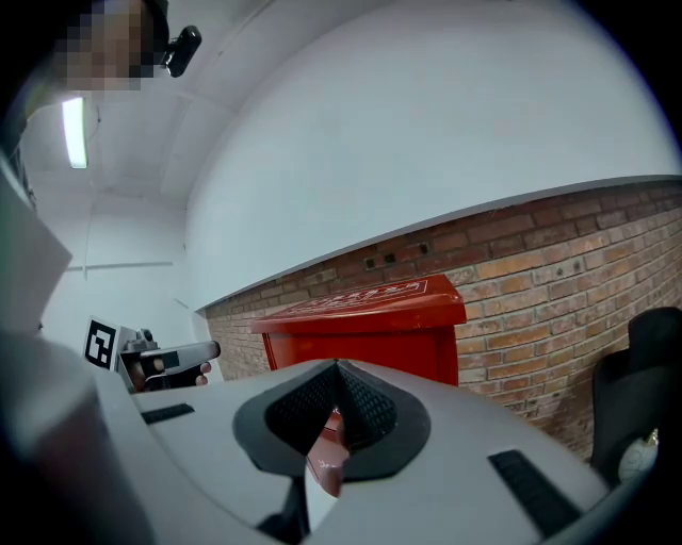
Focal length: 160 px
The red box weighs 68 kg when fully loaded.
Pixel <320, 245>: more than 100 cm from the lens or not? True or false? False
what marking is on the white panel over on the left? a black and white square fiducial tag
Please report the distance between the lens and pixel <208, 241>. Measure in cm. 115.6
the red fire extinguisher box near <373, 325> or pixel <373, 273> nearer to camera red fire extinguisher box near <373, 325>
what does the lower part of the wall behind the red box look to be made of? It looks like it's made of brick.
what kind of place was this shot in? It's an indoor room with a high white ceiling and a strip light.
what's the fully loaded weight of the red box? 68 kg
